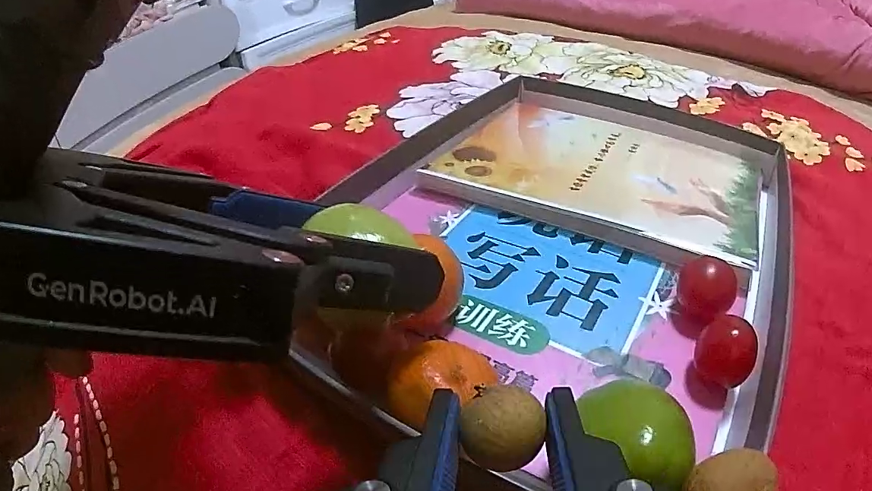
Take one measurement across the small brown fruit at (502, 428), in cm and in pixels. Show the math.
True size: about 2.2 cm
Edge pixels: (502, 384), (502, 472)
Size in the image = 472 - 384 = 88 px
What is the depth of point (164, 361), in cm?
18.2
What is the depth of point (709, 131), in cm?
31.8
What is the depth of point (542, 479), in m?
0.149
